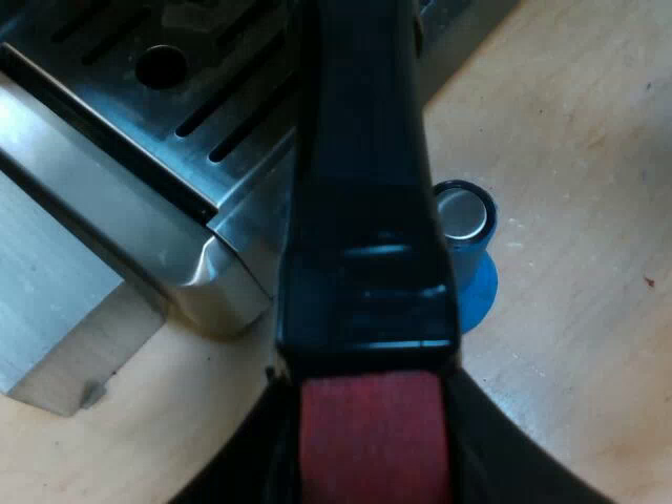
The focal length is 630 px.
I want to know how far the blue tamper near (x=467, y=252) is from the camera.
0.202 m
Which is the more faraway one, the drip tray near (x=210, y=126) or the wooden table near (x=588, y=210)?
the wooden table
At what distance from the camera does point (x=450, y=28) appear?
0.252 m
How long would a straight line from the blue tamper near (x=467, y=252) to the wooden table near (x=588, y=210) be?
0.104 m
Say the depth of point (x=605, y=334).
0.258 m
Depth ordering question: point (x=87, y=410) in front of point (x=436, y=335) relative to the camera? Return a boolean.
false
